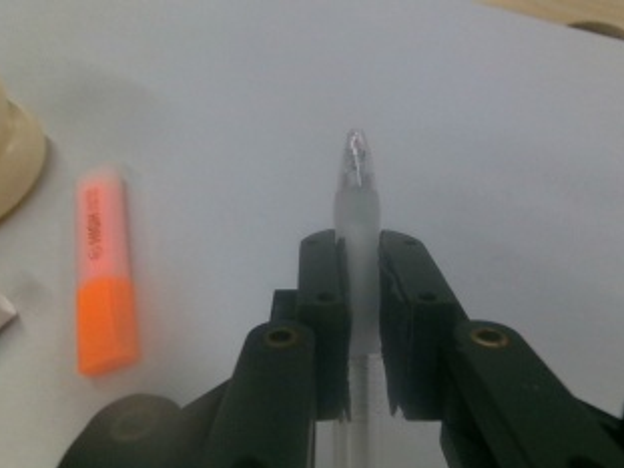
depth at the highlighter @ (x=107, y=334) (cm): 18.6
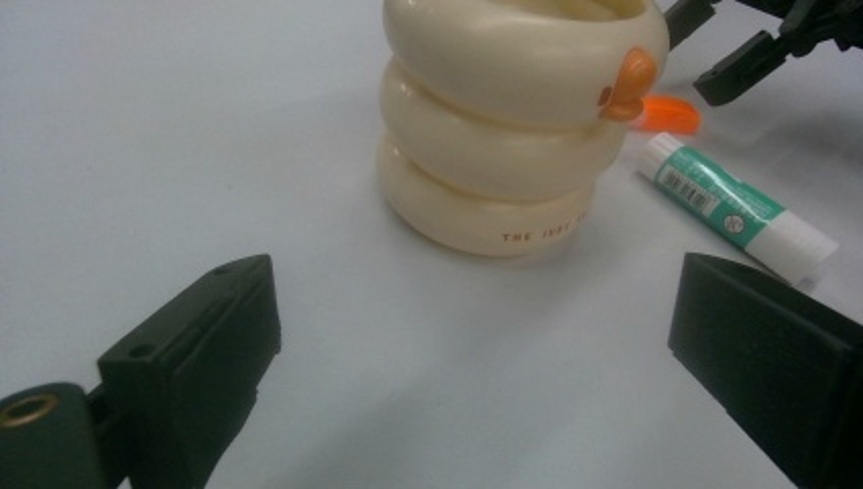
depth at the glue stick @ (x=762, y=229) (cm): 20.5
